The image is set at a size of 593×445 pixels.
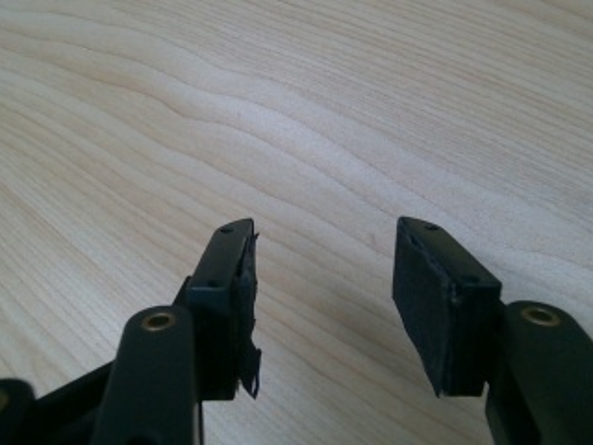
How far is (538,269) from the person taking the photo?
0.133 metres

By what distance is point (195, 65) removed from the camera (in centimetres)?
17.9

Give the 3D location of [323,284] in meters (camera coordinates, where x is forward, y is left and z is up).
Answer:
(0.141, -0.009, -0.022)

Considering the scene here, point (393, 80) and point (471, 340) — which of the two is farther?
point (393, 80)

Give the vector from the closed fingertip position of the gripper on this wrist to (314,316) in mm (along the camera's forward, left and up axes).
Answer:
(25, 2, -23)

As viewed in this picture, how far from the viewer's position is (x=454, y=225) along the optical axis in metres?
0.141

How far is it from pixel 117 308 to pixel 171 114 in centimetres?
8.4

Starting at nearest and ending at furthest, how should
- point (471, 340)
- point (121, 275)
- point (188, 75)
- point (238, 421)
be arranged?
1. point (471, 340)
2. point (238, 421)
3. point (121, 275)
4. point (188, 75)

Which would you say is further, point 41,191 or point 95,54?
point 95,54

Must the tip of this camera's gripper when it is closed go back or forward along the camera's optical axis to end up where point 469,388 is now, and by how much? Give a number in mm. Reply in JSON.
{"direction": "back", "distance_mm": 36}

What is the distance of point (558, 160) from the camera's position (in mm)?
144

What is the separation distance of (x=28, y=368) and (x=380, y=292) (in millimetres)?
131

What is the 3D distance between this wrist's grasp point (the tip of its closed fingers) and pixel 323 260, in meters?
0.032

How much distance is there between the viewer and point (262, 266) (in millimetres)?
146

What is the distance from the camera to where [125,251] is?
15.5cm

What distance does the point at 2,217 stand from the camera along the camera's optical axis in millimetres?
168

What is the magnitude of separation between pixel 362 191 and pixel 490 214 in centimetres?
4.5

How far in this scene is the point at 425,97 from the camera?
0.522ft

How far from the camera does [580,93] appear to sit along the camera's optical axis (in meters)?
0.150

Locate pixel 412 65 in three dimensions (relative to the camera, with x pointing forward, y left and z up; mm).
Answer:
(165, -47, 64)

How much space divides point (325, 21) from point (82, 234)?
5.40 inches

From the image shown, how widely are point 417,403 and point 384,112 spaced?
10.6 centimetres

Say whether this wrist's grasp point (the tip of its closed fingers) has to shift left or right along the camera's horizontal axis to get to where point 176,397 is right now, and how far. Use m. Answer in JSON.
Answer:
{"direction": "left", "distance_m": 0.023}

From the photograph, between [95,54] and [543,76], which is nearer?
[543,76]

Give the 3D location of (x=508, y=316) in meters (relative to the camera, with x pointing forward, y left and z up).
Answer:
(0.070, -0.037, -0.016)

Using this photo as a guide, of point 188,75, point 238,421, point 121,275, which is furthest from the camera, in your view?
point 188,75

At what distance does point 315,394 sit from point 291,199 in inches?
2.71
